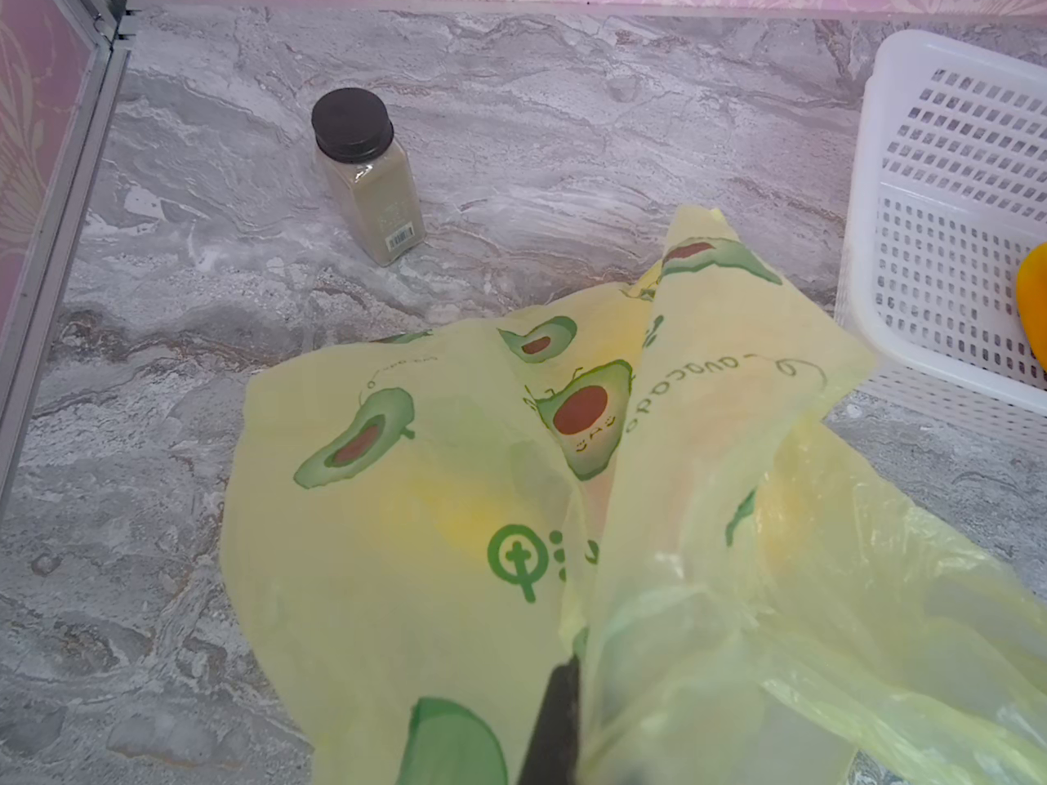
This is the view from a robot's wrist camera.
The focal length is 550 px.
1. Estimate the small bottle's real width, not how big it looks in the image. Give it in millimetres. Answer in a sentence.
It measures about 47 millimetres.
